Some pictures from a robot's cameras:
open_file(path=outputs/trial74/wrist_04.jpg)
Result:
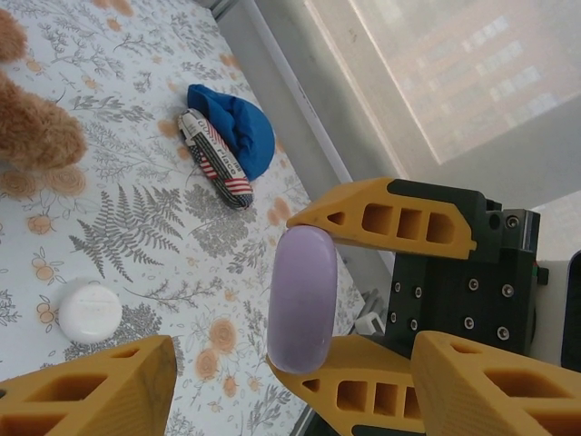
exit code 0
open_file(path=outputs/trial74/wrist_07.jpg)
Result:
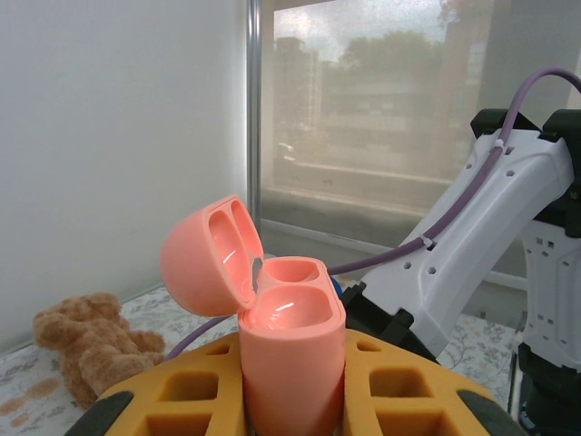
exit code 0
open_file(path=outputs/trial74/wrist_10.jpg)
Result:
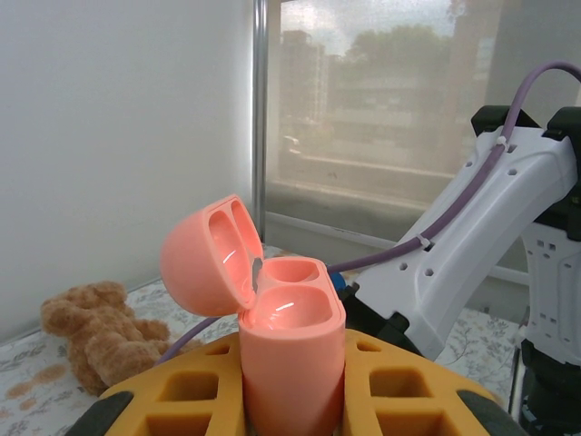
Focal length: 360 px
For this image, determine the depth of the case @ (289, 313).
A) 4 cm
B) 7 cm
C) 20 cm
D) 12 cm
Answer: B
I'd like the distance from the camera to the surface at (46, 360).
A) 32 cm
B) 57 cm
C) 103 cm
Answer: B
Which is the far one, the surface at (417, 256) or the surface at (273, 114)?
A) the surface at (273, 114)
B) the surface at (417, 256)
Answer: A
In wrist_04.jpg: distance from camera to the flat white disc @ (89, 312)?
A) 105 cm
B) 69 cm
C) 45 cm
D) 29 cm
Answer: D
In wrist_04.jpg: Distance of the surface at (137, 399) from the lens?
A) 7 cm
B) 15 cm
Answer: A
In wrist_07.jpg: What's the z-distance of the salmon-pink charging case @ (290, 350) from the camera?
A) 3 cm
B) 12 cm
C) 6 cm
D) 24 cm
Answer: C
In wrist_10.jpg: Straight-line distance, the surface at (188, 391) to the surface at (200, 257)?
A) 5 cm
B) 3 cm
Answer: B
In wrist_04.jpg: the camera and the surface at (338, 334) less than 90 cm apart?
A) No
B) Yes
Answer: B
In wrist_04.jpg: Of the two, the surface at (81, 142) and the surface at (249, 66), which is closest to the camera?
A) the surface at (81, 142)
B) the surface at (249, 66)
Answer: A
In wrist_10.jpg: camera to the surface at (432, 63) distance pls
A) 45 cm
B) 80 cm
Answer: B
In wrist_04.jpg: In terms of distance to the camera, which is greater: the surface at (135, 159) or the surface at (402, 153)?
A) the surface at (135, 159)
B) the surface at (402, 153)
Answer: B
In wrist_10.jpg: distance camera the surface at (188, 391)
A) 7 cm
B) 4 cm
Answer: A
